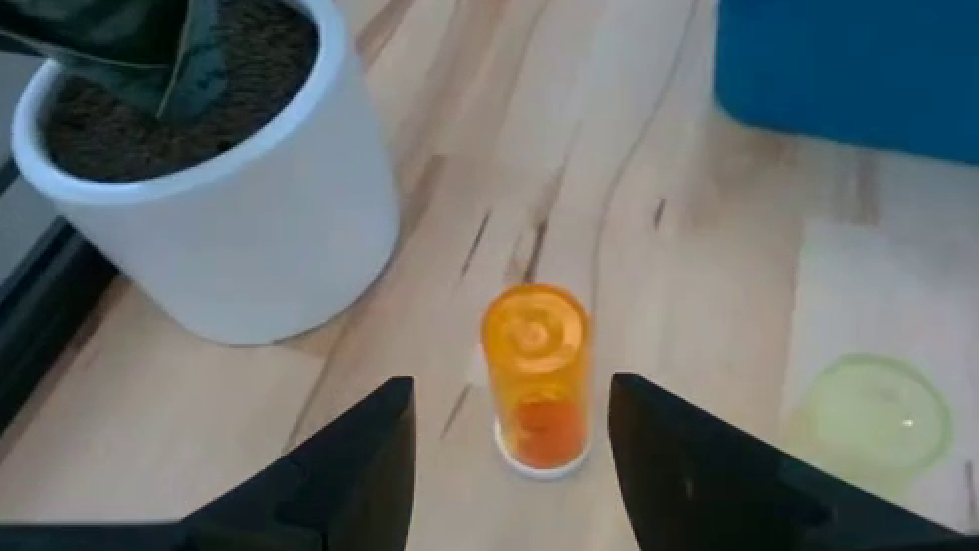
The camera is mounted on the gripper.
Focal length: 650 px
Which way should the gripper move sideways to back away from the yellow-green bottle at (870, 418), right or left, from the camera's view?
Left
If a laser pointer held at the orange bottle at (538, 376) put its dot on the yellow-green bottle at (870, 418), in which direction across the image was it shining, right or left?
Right
